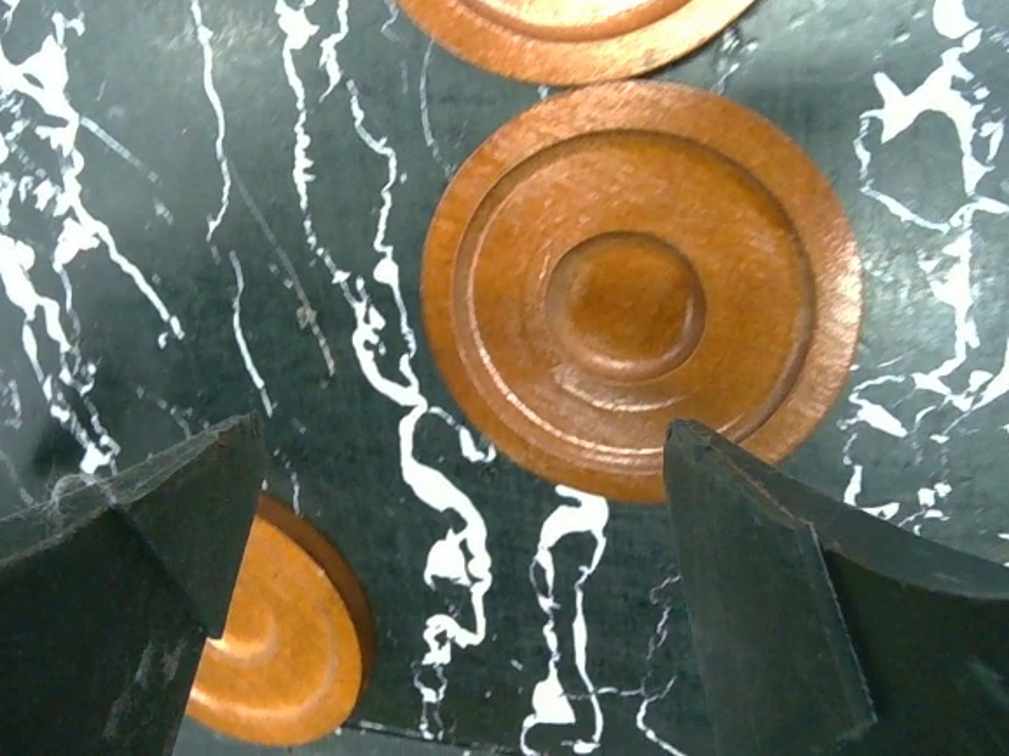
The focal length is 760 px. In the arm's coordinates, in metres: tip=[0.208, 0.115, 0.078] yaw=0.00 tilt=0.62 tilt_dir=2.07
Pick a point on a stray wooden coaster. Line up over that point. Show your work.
Stray wooden coaster: at (287, 664)
Spot straight below the gripper: (536, 341)
Gap right in the image ≈ -0.091 m
Gap up in the image ≈ -0.135 m
Image right, in the arm's axes = (cos(yaw), sin(yaw)) = (cos(0.00), sin(0.00)) = (1.000, 0.000)
Image up, in the arm's axes = (-sin(yaw), cos(yaw)) = (0.000, 1.000)
Move = gap right · image right + gap up · image up = -0.091 · (1.000, 0.000) + (-0.135) · (0.000, 1.000) = (-0.091, -0.135) m
Target = tip + move = (0.208, 0.115) + (-0.091, -0.135) = (0.117, -0.020) m
Distance to move = √((-0.091)² + (-0.135)²) = 0.163 m
Lined up to begin with (within 0.02 m)? 0.163 ≥ 0.02, so no
